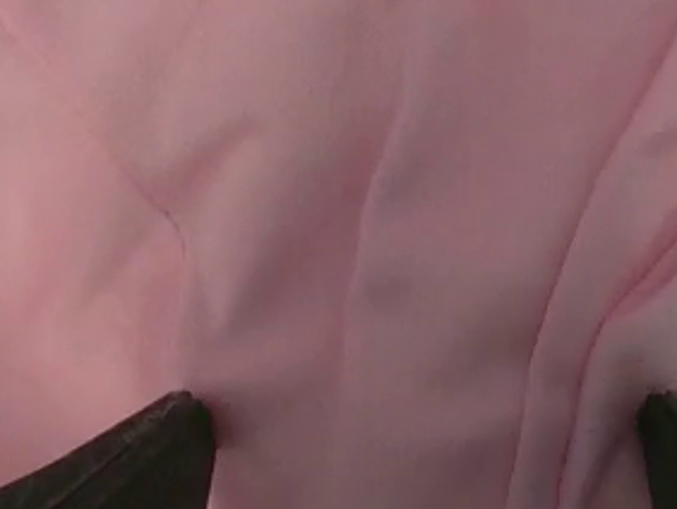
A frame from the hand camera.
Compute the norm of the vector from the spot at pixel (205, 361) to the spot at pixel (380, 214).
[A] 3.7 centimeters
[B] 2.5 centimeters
[A]
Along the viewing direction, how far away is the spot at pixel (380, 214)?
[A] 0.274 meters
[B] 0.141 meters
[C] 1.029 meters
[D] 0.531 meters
[B]
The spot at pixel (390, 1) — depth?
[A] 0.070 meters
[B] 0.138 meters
[B]
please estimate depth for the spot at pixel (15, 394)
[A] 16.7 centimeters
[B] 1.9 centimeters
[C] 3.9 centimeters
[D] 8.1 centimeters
[A]
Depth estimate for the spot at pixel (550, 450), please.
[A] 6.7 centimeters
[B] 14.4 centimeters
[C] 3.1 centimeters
[B]
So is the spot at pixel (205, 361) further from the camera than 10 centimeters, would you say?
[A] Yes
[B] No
[A]
